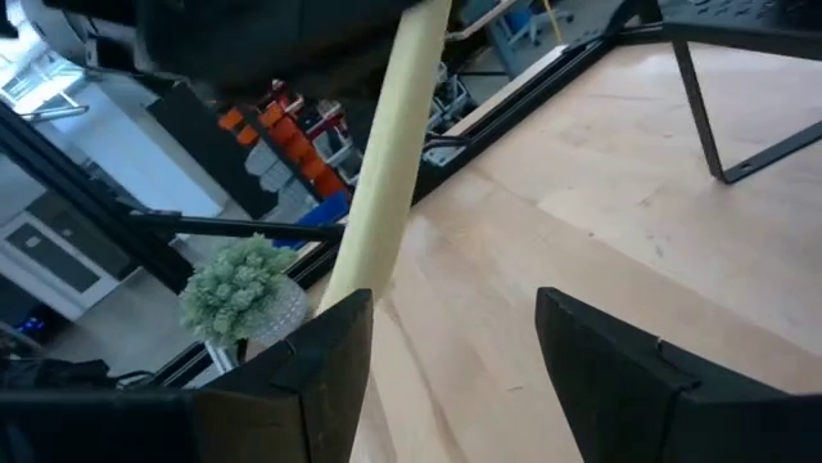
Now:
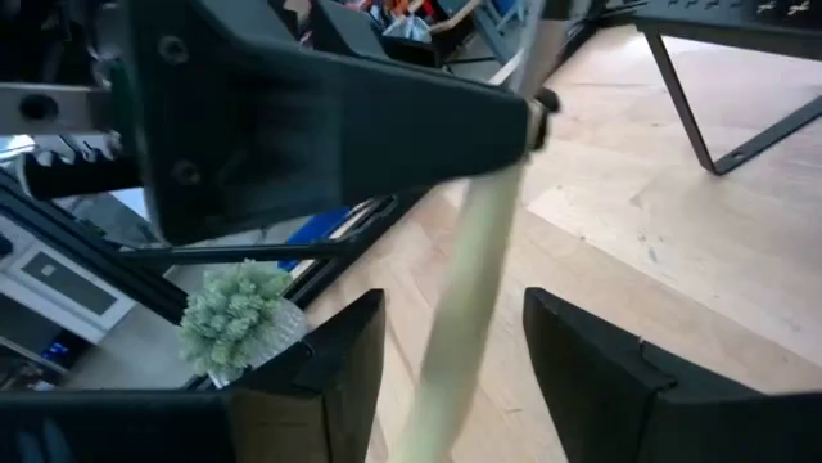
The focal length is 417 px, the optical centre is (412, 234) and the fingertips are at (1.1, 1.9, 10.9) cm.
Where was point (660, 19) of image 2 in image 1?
[690, 26]
